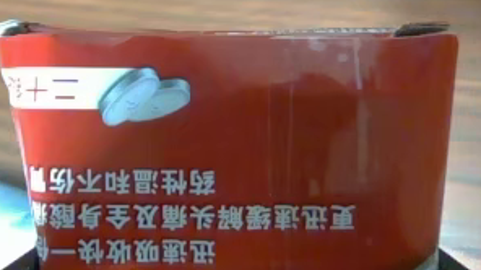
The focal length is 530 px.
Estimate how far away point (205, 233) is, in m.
0.073
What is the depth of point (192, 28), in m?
0.248
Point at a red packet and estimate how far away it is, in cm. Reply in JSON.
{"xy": [236, 152], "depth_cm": 7.1}
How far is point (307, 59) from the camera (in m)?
0.069
